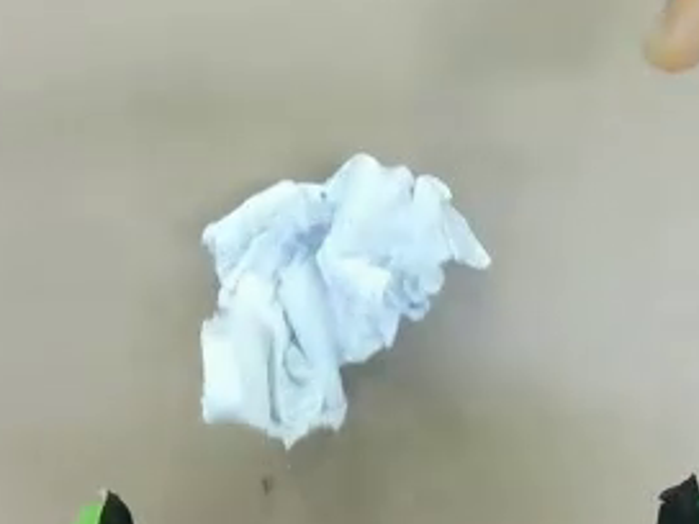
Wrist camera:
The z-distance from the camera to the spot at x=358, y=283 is 19 cm.
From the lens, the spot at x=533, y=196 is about 21 cm away.
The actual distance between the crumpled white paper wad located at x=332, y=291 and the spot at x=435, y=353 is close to 4 cm.
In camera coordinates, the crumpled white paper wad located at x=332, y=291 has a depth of 19 cm.
